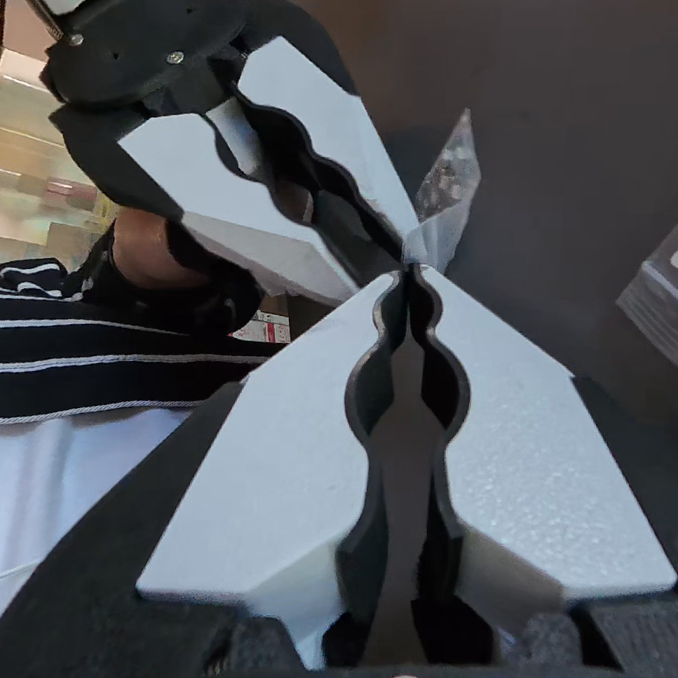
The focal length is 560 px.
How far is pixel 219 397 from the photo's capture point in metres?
0.096

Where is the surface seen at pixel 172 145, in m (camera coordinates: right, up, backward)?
(-0.050, 0.061, -0.184)

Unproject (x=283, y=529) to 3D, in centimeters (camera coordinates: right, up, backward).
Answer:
(-0.6, -2.4, -7.3)

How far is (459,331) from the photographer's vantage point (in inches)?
4.13

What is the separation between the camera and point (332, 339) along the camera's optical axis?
4.20 inches

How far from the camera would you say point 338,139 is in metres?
0.170

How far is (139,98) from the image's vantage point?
7.67 inches

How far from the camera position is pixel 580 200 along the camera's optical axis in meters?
0.126

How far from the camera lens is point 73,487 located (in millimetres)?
239

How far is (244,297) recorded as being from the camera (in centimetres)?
36.0

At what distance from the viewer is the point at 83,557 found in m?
0.074
